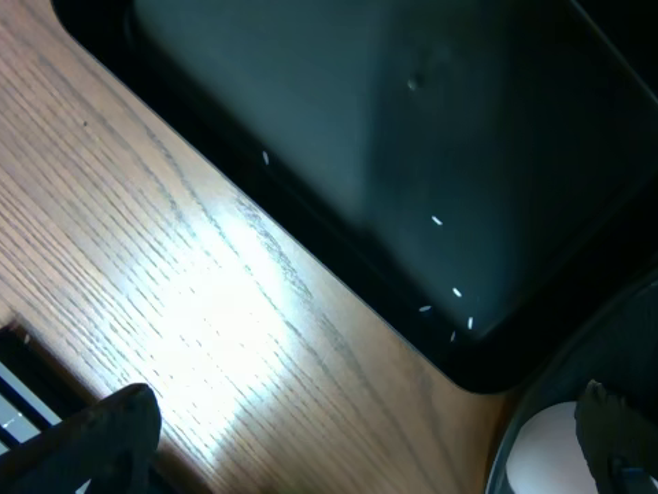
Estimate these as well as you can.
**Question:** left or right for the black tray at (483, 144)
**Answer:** Right.

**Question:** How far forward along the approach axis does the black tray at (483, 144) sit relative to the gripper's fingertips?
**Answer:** Approximately 16.0 centimetres.

